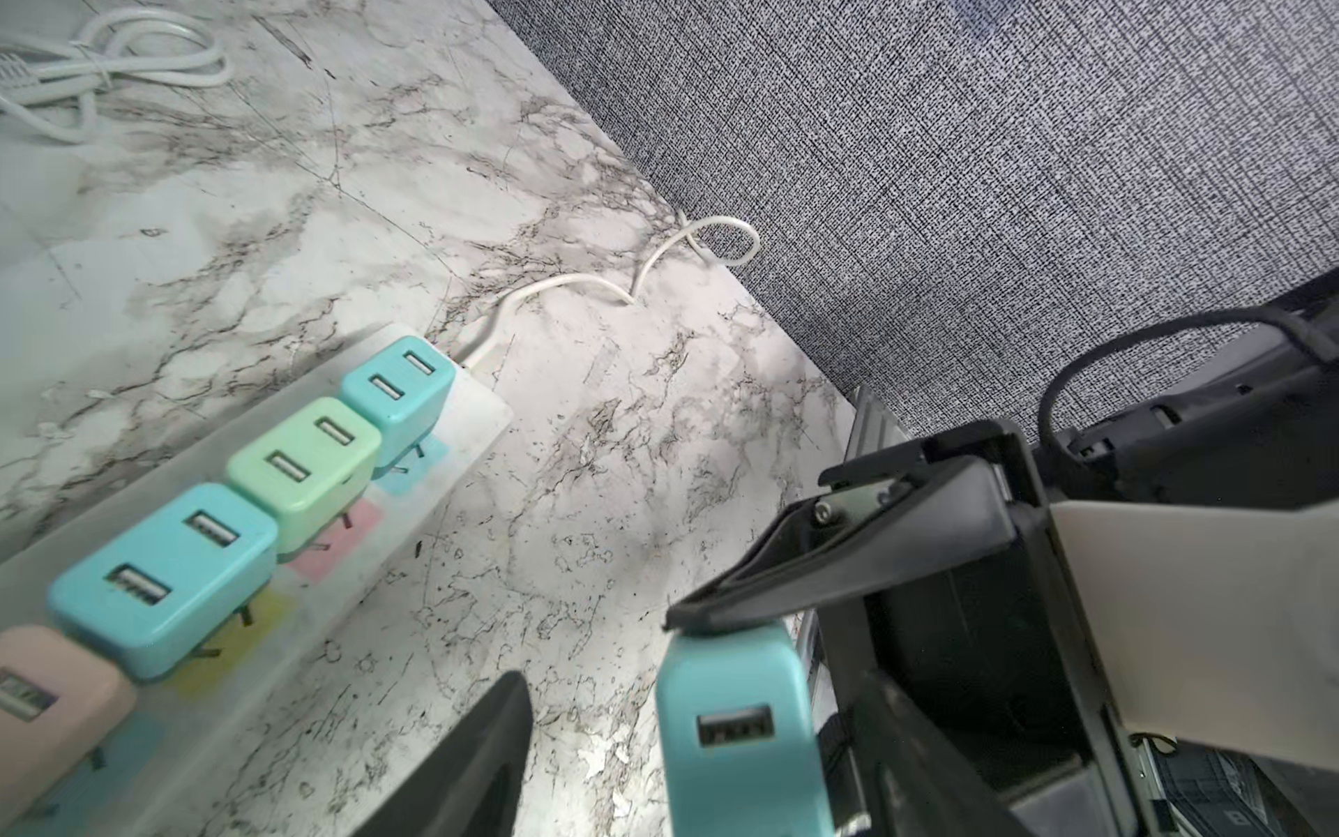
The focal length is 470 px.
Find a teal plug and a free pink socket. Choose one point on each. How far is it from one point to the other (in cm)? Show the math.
Teal plug: at (732, 684), depth ≈ 8.3 cm
Free pink socket: at (332, 545), depth ≈ 18.1 cm
Offset in the image plane ≈ 14.5 cm
Depth offset = 18.1 - 8.3 = 9.8 cm
Total distance = √(offset in the image plane² + depth offset²) = √(14.5² + 9.8²) = 17.5 cm
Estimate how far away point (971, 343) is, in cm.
57.3
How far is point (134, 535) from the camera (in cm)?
12.2
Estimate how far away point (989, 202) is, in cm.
50.2
